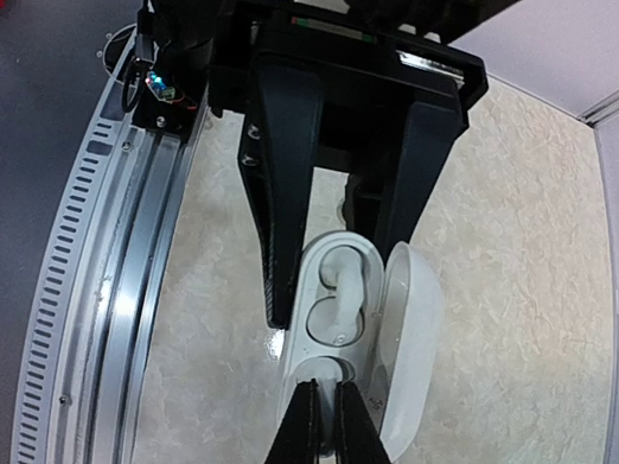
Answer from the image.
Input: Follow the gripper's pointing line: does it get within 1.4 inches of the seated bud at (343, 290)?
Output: Yes
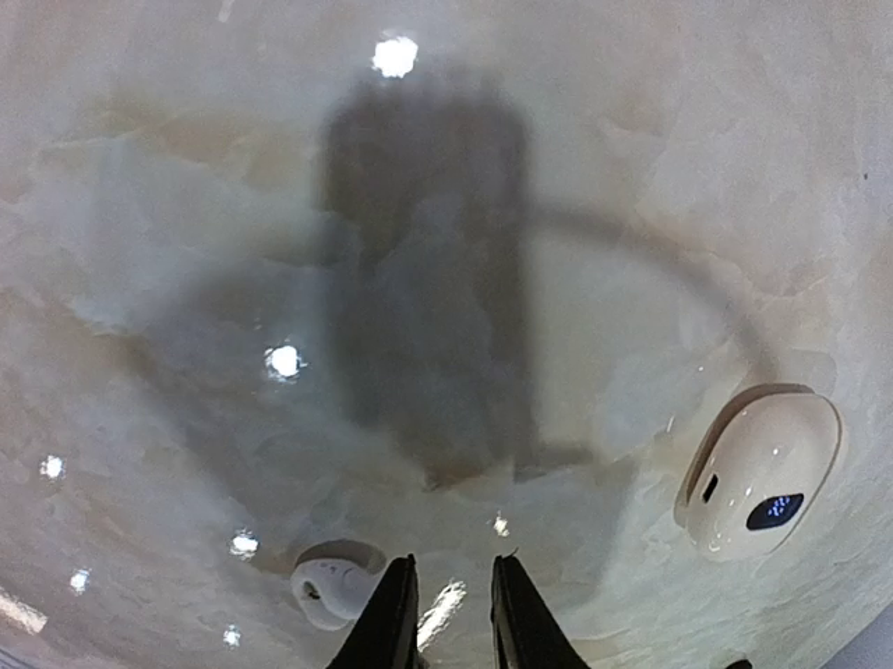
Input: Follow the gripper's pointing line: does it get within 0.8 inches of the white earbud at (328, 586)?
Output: No
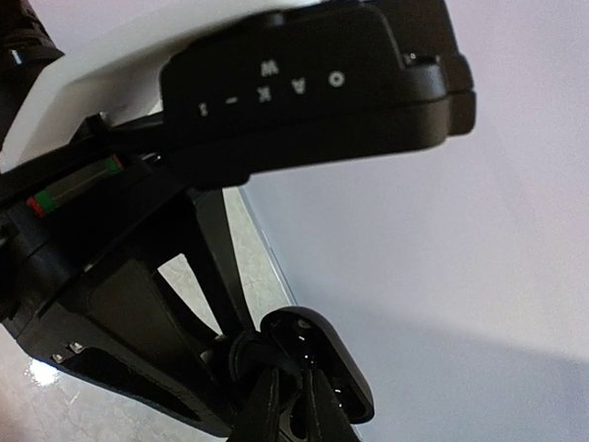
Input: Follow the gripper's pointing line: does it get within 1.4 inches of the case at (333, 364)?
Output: Yes
